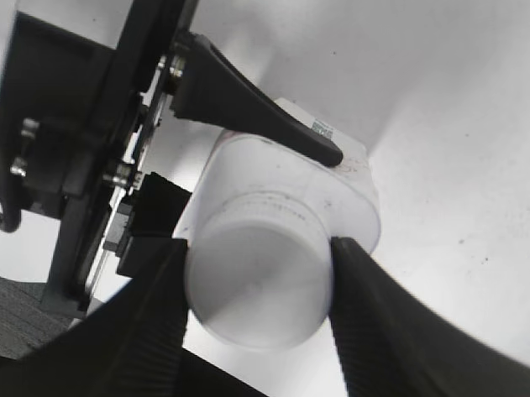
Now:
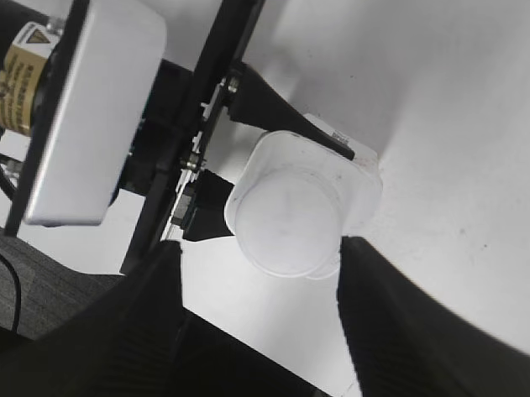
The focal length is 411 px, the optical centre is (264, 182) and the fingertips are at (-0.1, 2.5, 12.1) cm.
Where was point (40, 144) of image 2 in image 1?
out of view
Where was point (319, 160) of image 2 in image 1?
[301, 179]
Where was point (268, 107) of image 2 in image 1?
[229, 97]
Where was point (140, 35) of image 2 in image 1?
out of view
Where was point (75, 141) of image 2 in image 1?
out of view
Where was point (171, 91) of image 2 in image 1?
[82, 79]
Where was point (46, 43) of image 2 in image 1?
out of view
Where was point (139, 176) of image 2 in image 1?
[46, 198]
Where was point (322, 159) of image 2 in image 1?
[304, 178]
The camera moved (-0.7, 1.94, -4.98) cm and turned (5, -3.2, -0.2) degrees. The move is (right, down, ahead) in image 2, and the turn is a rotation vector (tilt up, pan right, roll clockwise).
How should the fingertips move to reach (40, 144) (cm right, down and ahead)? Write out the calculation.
In image 1: out of view, so can't triangulate
Depth ~ 11.7 cm
Right of the camera = (x - centre x) * depth / focal length = (40 - 264) * 11.7 / 411 = -6.4 cm
Down from the camera = (y - centre y) * depth / focal length = (144 - 182) * 11.7 / 411 = -1.1 cm
From the fingertips = (right, down, depth) - fingertips = (-6.4, -1.1, 11.7) - (-0.1, 2.5, 12.1) = (-6.3, -3.6, -0.4) cm
If I closed now, would that point be between the fingertips? no
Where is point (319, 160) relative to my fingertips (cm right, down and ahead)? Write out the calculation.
In image 1: (301, 179)
Lens distortion: small
Without the rotation = (301, 179) rotated by (-5, 3.2, 0.2) degrees = (324, 215)
Disparity in y = 215 - 160 = 55 px
Pixels from centre = 215 - 182 = 33 px
Depth = (focal length * move down - pixels from centre * move ahead) / disparity = (411 * 1.94 - 33 * (-4.98)) / 55 = (797.34 - (-164.34)) / 55 = 961.68 / 55 = 17.5 cm
Right of the camera = (x - centre x) * depth / focal length = (319 - 264) * 17.5 / 411 = 2.3 cm
Down from the camera = (y - centre y) * depth / focal length = (160 - 182) * 17.5 / 411 = -0.9 cm
From the fingertips = (right, down, depth) - fingertips = (2.3, -0.9, 17.5) - (-0.1, 2.5, 12.1) = (2.4, -3.4, 5.4) cm
If I closed now, would that point be between the fingertips? no
